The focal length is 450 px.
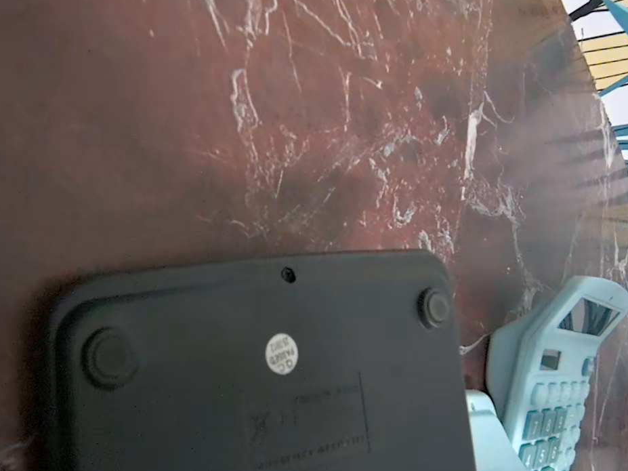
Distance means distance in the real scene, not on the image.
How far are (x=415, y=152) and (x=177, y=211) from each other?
12.9 centimetres

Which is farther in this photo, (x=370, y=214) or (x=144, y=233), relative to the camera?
(x=370, y=214)

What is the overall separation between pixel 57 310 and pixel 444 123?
19.9cm

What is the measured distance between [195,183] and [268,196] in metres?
0.03

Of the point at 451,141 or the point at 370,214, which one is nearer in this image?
the point at 370,214

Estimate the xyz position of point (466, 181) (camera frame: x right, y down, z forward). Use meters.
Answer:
(0.075, -0.025, 0.255)

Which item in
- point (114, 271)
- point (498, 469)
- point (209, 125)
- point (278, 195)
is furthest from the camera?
point (498, 469)

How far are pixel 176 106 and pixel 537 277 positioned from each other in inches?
11.51

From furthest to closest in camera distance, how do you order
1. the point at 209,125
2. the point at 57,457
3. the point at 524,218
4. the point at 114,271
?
the point at 524,218 → the point at 209,125 → the point at 114,271 → the point at 57,457

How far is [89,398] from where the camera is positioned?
8.6cm

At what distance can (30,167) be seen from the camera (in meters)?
0.09

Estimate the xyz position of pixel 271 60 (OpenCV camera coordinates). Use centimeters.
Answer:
(-1.5, -5.1, 14.7)

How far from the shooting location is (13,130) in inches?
3.43

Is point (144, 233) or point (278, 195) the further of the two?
point (278, 195)

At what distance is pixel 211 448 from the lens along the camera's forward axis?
0.10 m

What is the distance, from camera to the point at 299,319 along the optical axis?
118 millimetres

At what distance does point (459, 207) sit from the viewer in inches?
9.83

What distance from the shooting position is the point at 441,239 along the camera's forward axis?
9.19 inches

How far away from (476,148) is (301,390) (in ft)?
0.62

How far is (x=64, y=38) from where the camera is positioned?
0.10 m

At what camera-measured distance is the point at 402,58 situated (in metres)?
0.21

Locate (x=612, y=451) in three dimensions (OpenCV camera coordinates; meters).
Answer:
(0.299, 0.210, 0.517)

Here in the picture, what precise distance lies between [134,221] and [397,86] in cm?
13.5
